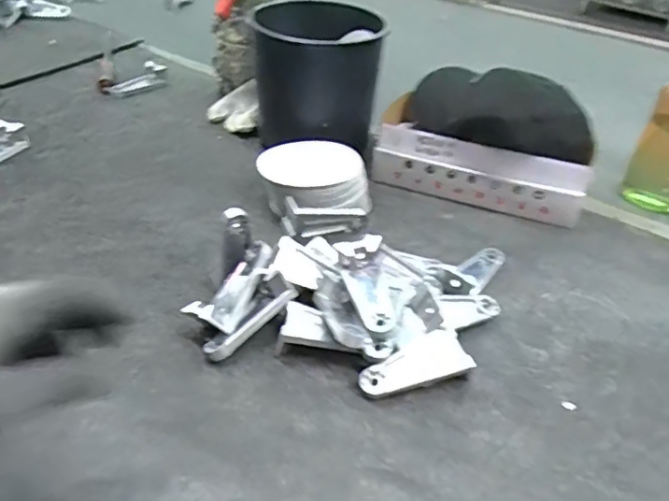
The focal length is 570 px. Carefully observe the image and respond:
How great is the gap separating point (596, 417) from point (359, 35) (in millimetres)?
515

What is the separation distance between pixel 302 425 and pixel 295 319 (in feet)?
0.321

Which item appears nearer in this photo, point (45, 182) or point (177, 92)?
point (45, 182)

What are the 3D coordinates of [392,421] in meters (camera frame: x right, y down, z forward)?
(0.048, 0.140, 0.466)

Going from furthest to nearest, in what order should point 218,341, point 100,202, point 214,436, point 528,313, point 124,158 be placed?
1. point 124,158
2. point 100,202
3. point 528,313
4. point 218,341
5. point 214,436

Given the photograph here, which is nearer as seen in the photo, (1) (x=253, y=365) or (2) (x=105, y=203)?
(1) (x=253, y=365)

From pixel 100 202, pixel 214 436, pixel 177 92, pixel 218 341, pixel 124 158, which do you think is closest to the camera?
pixel 214 436

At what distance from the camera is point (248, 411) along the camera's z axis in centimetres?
46.3

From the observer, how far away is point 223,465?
426 millimetres

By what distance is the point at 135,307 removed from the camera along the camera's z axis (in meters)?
0.539

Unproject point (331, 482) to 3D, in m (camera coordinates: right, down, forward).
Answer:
(-0.002, 0.172, 0.420)

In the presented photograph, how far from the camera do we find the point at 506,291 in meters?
0.596

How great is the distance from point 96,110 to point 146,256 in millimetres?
371

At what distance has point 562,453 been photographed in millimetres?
451

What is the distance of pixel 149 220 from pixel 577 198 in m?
0.508

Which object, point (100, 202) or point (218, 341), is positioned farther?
point (100, 202)

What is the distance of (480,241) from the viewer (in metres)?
0.664

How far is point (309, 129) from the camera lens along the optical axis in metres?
0.766

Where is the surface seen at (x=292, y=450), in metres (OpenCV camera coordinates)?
(-0.032, 0.155, 0.438)

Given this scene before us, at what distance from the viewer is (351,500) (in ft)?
1.342

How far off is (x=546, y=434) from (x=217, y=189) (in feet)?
1.549

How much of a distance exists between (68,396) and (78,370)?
0.061ft

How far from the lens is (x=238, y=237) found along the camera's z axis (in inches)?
21.51
